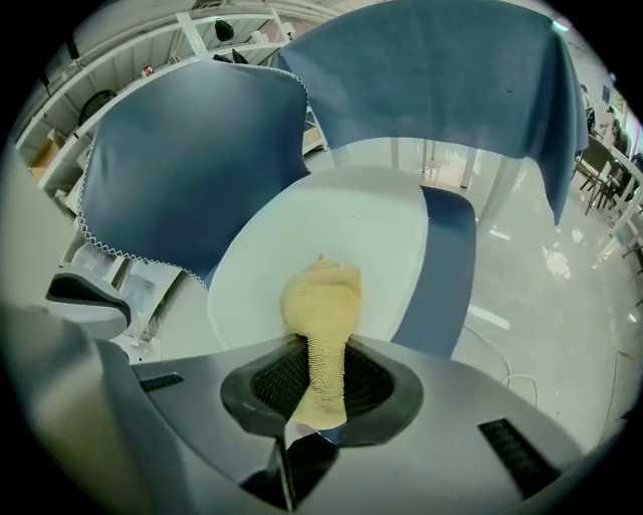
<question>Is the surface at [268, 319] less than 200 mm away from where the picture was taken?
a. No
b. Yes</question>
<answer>b.</answer>
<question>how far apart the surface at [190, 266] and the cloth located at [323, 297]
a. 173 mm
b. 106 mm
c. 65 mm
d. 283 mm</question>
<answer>d.</answer>
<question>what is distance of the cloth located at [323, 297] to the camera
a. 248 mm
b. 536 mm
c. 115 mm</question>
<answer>c.</answer>
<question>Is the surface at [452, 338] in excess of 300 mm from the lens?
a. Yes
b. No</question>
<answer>b.</answer>
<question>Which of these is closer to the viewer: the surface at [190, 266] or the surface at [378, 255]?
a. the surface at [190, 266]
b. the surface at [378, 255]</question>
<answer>b.</answer>
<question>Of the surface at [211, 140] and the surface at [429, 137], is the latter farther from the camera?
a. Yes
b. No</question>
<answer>a.</answer>
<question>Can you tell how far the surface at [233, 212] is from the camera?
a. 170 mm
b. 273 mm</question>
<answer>b.</answer>
